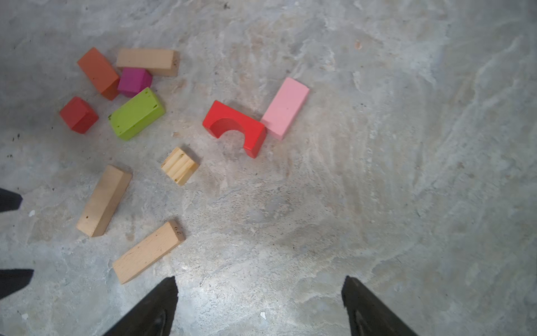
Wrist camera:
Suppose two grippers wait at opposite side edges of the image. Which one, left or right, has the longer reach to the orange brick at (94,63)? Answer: right
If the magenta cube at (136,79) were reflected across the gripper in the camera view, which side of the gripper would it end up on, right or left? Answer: right
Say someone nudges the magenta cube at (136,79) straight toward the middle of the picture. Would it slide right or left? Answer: right
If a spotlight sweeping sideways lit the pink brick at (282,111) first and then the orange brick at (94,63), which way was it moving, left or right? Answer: left
